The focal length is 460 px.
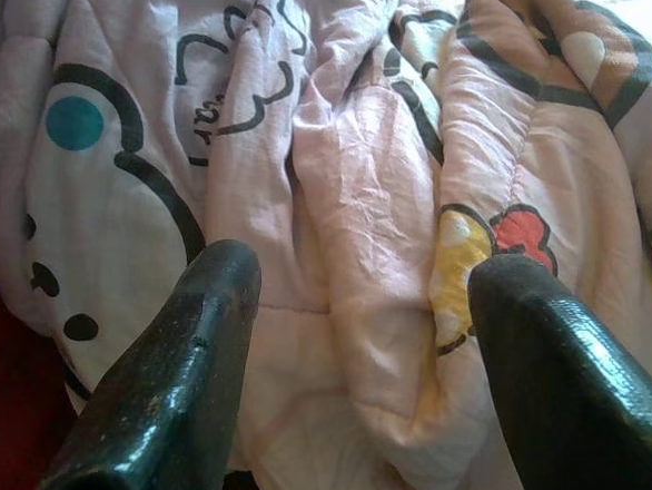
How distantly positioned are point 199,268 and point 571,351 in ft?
0.218

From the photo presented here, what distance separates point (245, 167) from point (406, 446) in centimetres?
15.2

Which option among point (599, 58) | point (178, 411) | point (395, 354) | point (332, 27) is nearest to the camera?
point (178, 411)

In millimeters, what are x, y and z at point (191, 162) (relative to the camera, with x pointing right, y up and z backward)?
(-71, 44, -237)

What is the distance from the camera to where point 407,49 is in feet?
1.020

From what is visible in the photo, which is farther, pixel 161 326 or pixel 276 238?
pixel 276 238

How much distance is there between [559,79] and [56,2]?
26.5 cm

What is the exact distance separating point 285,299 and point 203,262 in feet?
0.422

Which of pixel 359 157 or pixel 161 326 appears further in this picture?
pixel 359 157

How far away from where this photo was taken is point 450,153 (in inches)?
9.15

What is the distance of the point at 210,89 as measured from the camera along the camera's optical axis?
242 millimetres

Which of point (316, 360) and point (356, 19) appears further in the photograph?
point (356, 19)

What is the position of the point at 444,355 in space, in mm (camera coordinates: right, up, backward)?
(51, -48, -193)

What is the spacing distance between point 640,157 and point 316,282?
0.540ft

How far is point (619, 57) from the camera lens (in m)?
0.226

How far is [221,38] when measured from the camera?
25.4 cm

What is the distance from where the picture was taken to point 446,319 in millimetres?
195

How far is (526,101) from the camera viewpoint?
243 mm

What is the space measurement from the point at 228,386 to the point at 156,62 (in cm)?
21.0

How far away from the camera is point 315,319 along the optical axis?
0.712 feet

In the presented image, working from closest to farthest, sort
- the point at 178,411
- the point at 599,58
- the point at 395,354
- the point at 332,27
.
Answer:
the point at 178,411 → the point at 395,354 → the point at 599,58 → the point at 332,27

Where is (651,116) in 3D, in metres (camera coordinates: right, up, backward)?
(0.152, 0.060, -0.207)

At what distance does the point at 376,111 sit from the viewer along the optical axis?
25.3cm
